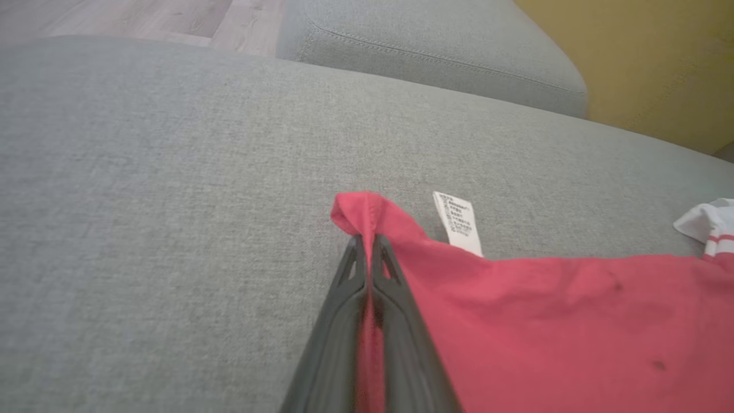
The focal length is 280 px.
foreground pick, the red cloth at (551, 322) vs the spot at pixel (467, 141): the red cloth at (551, 322)
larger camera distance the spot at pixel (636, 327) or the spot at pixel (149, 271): the spot at pixel (636, 327)
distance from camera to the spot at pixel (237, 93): 187 millimeters
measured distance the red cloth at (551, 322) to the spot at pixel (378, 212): 97 millimeters
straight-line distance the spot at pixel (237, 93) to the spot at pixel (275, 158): 72 millimeters
